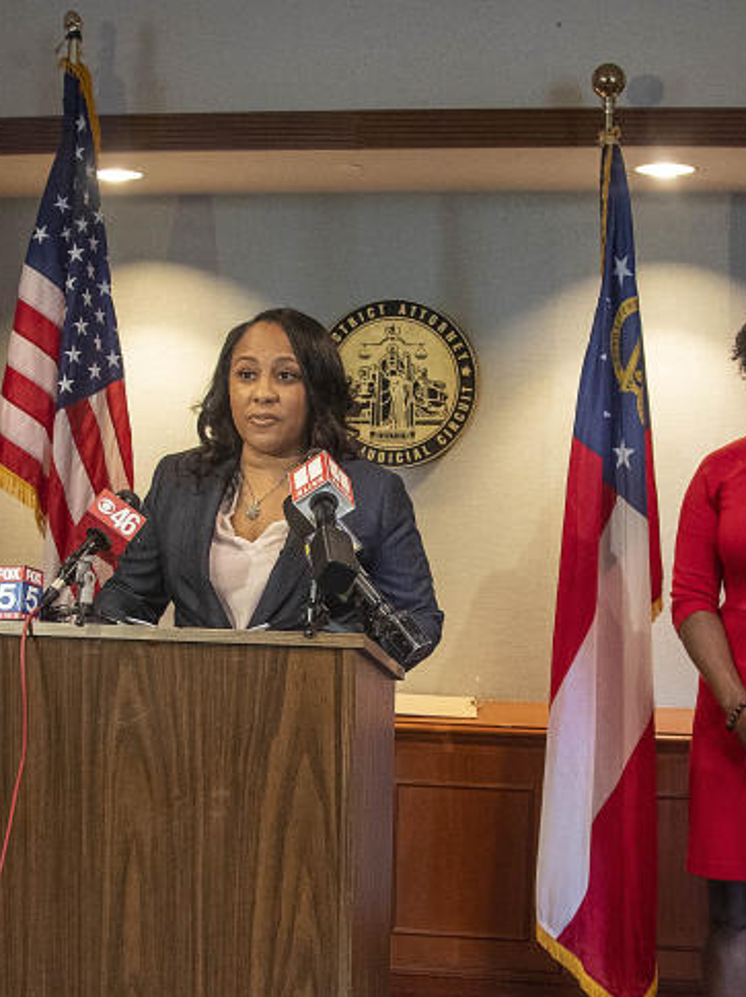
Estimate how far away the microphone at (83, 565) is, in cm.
202.1
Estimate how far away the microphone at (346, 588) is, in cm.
201.6
